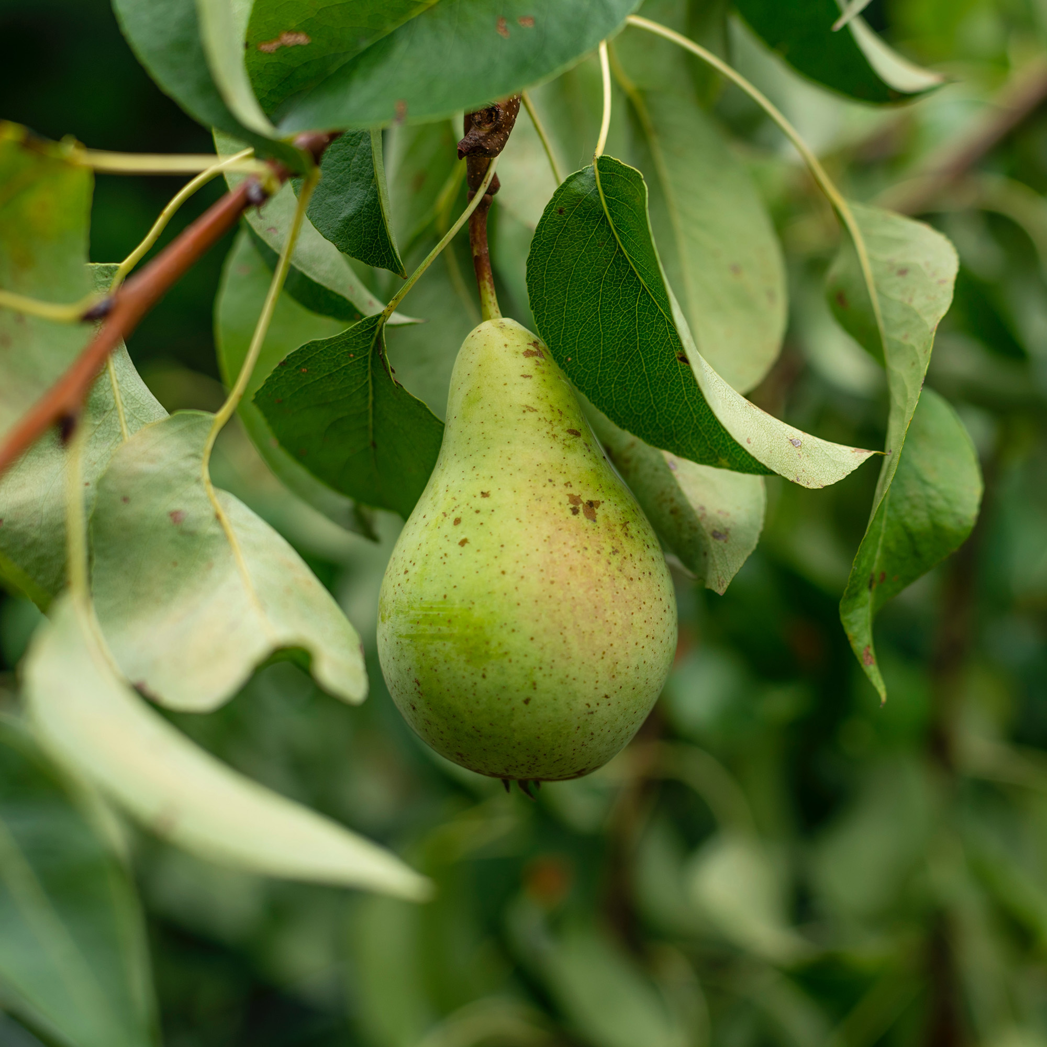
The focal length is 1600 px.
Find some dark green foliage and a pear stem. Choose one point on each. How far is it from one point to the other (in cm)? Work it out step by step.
Dark green foliage: at (619, 317), depth ≈ 31.4 cm
Pear stem: at (483, 259), depth ≈ 34.1 cm
Offset across the image ≈ 3.1 cm
Depth offset = 34.1 - 31.4 = 2.7 cm
Total distance = √(offset across the image² + depth offset²) = √(3.1² + 2.7²) = 4.1 cm
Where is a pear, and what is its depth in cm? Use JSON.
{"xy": [522, 581], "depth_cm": 30.0}
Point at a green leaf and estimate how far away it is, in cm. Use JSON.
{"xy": [906, 359], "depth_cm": 34.3}
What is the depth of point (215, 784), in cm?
24.9
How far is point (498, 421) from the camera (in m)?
0.326
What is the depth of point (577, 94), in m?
0.435
